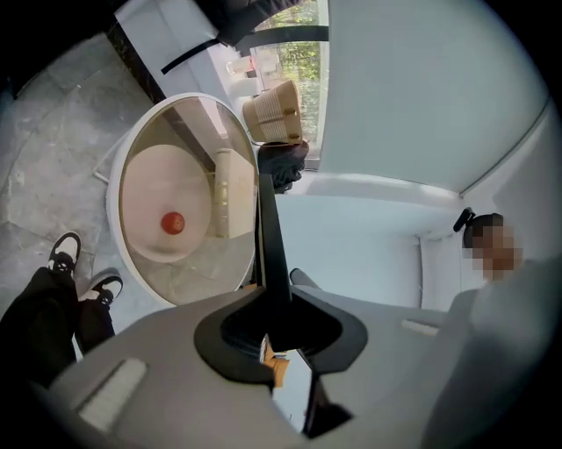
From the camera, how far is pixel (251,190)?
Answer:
41.5 centimetres
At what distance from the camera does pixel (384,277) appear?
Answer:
154.4 centimetres
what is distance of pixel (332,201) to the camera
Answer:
103.5 centimetres
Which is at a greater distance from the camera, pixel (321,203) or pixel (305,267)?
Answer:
pixel (305,267)
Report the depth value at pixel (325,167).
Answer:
97.5 centimetres
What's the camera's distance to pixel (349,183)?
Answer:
97.2 centimetres
